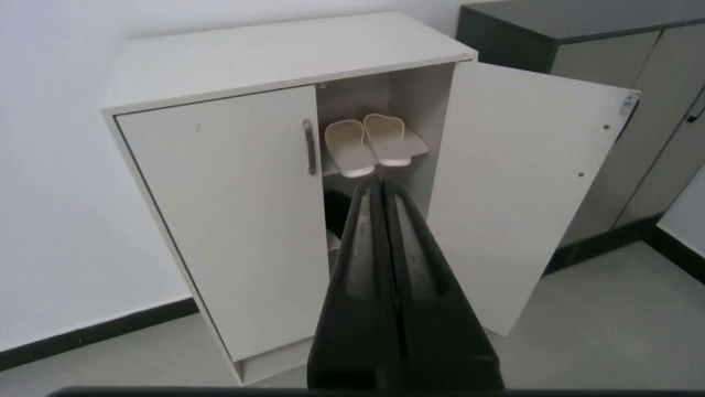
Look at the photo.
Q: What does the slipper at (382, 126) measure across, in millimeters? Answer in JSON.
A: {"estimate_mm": 64}
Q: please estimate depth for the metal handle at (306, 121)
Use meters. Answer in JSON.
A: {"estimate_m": 0.452}
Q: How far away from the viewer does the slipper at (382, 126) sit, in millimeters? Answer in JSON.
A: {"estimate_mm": 648}
